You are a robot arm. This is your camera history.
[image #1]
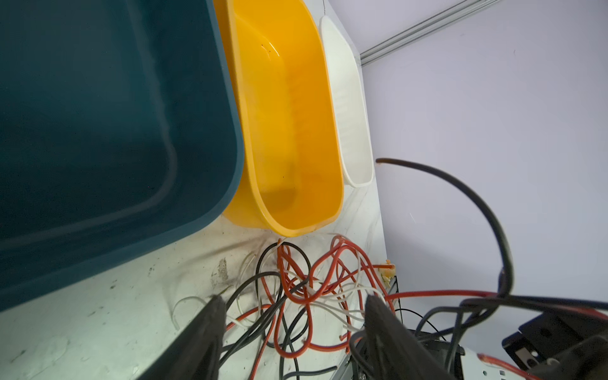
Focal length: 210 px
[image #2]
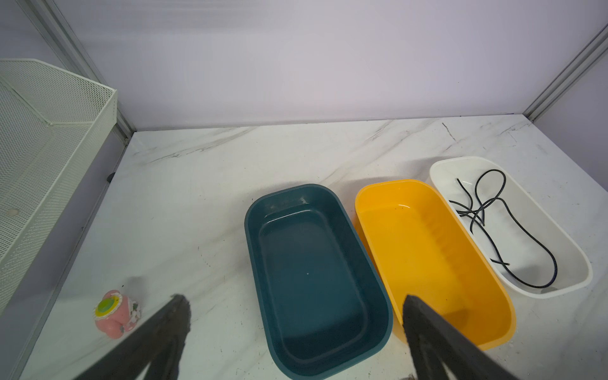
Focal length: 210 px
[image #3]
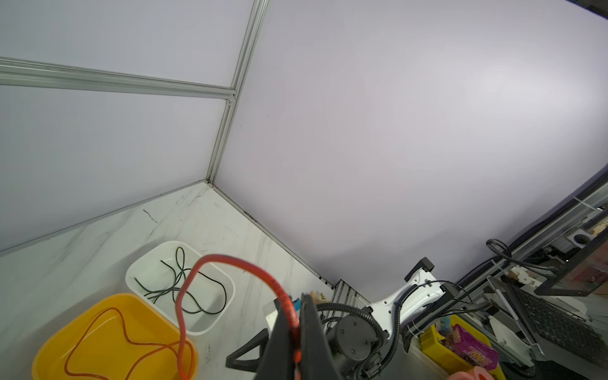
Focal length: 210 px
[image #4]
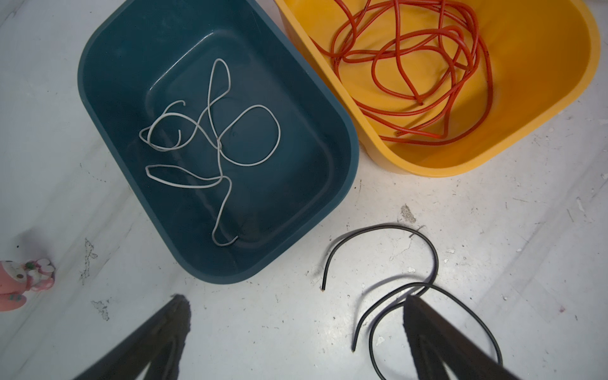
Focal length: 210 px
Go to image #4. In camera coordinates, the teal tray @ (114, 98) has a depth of 208 millimeters.
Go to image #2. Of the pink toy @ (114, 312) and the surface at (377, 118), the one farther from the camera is the surface at (377, 118).
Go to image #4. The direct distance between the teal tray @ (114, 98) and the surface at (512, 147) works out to 382 millimeters.
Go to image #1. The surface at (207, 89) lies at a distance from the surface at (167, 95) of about 40 millimeters.
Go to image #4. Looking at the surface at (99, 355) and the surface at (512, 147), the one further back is the surface at (99, 355).
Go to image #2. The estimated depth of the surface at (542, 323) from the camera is 332 millimeters.
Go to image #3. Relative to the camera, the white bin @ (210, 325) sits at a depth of 493 millimeters.
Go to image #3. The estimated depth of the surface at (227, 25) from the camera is 650 millimeters.
